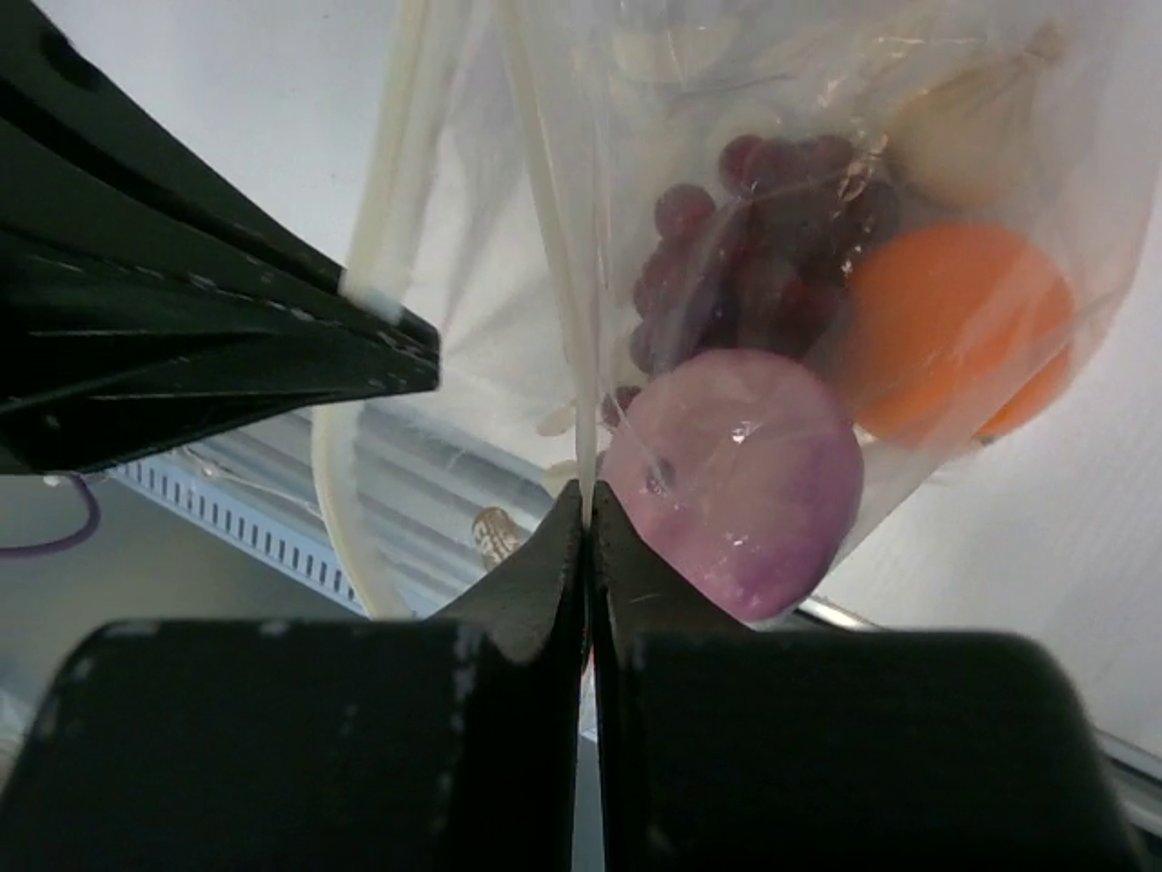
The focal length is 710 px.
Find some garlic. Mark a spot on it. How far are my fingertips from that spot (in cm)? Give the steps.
Where the fingertips would meet: pixel (583, 519), depth ≈ 14.9 cm
Garlic: pixel (957, 137), depth ≈ 24.3 cm
Ahead = object depth - fingertip depth = 24.3 - 14.9 = 9.4 cm
Right of the fingertips ≈ 12.9 cm
Down from the fingertips ≈ -12.1 cm
Distance = √(ahead² + right² + down²) = √(9.4² + 12.9² + (-12.1)²) = 20.0 cm
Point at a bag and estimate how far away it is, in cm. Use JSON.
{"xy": [837, 246], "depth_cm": 25.8}
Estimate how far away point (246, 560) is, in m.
0.471
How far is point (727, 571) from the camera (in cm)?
19.2
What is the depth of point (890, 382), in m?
0.235
